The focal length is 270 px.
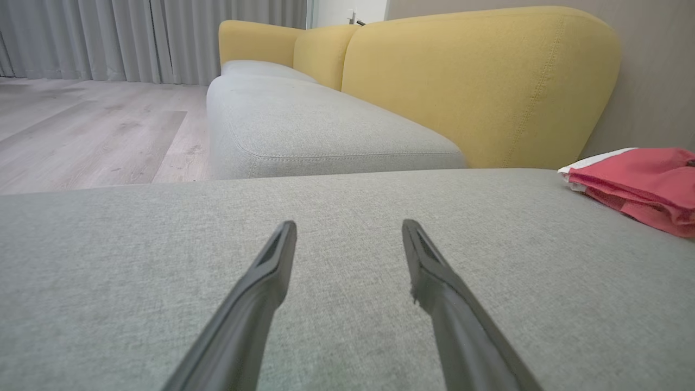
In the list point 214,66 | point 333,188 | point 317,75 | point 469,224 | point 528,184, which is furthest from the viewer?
point 214,66

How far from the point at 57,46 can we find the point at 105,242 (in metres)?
3.733

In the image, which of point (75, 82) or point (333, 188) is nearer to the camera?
point (333, 188)

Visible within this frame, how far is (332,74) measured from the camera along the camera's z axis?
5.073 feet

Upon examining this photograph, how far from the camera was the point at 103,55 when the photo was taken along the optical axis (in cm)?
249.5

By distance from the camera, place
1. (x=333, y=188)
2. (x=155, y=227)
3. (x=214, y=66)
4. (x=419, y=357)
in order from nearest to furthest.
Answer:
1. (x=419, y=357)
2. (x=155, y=227)
3. (x=333, y=188)
4. (x=214, y=66)

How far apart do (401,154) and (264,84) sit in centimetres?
63.7

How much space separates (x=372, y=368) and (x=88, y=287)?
13.8 centimetres

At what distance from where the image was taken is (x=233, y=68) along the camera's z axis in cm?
173.5

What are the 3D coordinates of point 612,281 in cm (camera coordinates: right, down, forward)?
(18.5, 5.2, 17.7)

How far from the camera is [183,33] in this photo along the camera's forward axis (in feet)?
8.758

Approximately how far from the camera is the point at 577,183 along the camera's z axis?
35.8 centimetres

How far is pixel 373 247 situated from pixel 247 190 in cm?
13.6

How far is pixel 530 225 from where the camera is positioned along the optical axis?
235mm

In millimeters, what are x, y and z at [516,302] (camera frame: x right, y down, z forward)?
(96, 54, 148)

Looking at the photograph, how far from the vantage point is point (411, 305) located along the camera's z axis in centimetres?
13.6

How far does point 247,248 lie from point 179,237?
0.044 m

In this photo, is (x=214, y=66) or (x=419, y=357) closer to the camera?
(x=419, y=357)

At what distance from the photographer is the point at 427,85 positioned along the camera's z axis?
84.6cm

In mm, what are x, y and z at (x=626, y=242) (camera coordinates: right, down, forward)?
(262, 33, 236)

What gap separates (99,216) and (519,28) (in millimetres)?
812

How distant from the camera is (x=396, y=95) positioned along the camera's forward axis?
39.63 inches

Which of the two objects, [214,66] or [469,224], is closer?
[469,224]
